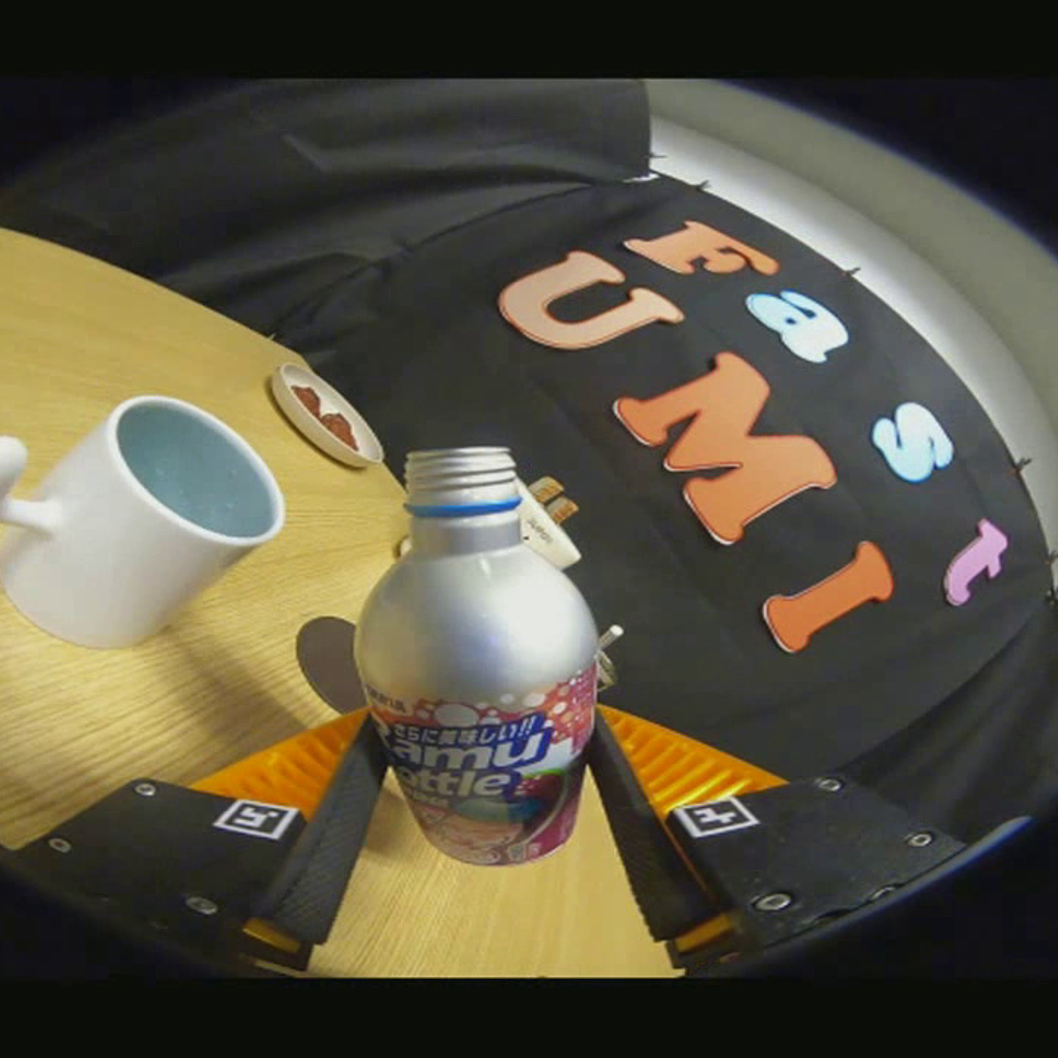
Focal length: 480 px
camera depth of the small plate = 52.0 cm.
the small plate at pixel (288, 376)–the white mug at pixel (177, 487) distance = 40.6 cm.
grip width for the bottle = 6.0 cm.
